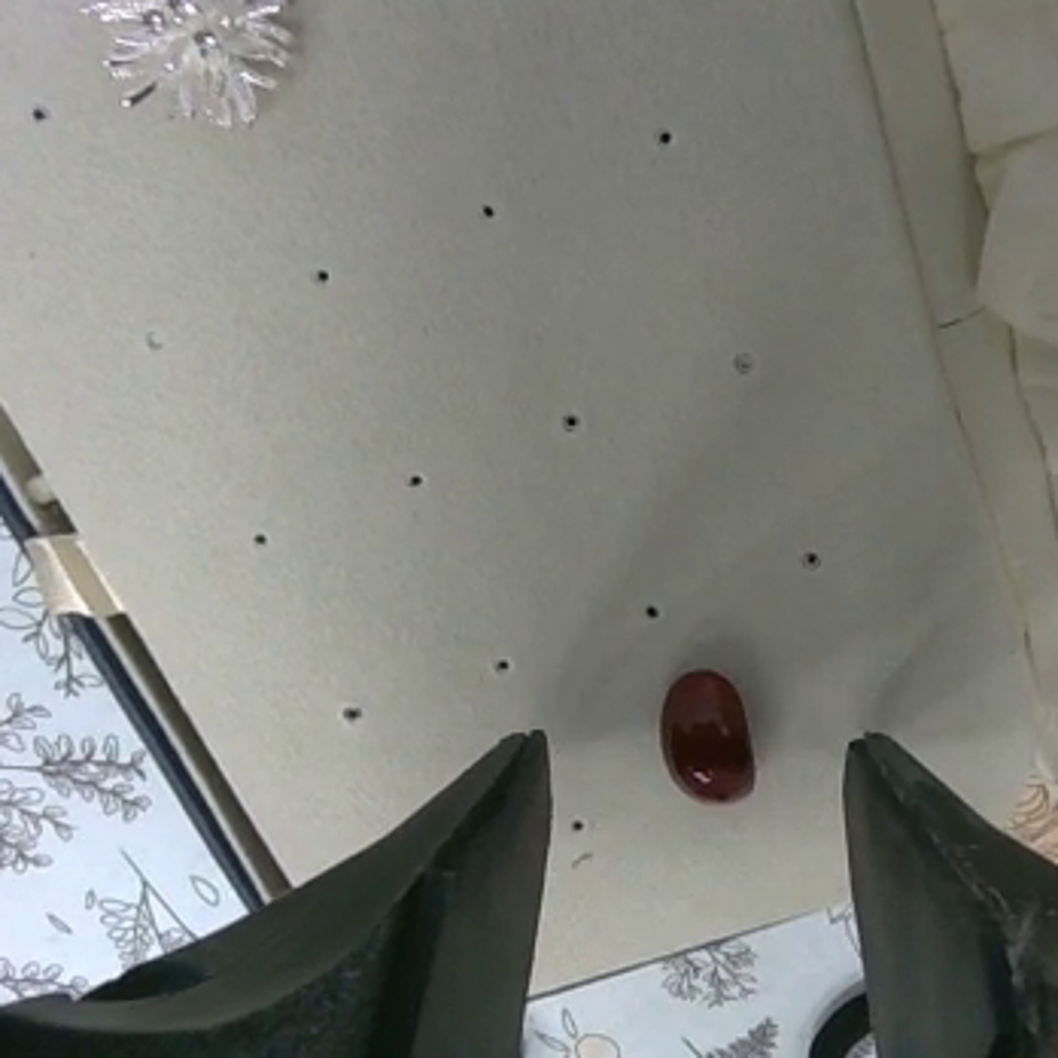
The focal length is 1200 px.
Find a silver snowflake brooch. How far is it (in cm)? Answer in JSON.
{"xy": [196, 1], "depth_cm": 11.8}
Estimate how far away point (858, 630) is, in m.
0.149
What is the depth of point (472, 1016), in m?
0.100
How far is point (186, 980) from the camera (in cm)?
7.3
